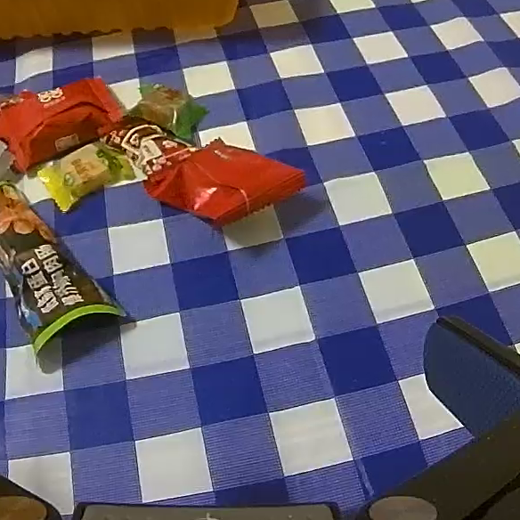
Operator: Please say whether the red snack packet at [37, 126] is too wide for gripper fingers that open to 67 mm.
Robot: no
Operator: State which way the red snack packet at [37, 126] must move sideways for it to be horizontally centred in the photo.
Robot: right
